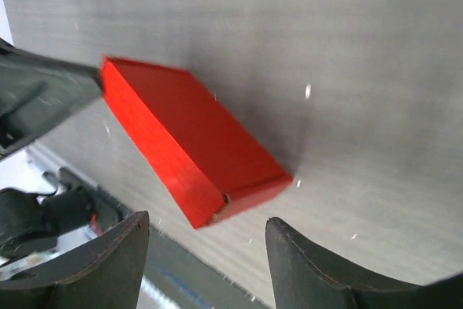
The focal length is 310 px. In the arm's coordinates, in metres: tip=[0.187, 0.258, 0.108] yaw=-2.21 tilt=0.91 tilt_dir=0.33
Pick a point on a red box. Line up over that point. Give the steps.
Red box: pixel (216, 172)
Going straight down, the gripper lands at: (229, 209)
Error right in the picture ≈ -0.017 m
Error up in the picture ≈ 0.014 m
Picture right, in the arm's axes = (cos(yaw), sin(yaw)) = (cos(-2.21), sin(-2.21)) = (-0.597, -0.803)
Picture up, in the arm's axes = (-sin(yaw), cos(yaw)) = (0.803, -0.597)
Move = error right × picture right + error up × picture up = -0.017 × (-0.597, -0.803) + 0.014 × (0.803, -0.597) = (0.021, 0.005) m
Target = tip + move = (0.187, 0.258) + (0.021, 0.005) = (0.208, 0.263) m
Distance to move = √(0.021² + 0.005²) = 0.022 m
Lined up before moving (within 0.02 m)? 0.022 ≥ 0.02, so no
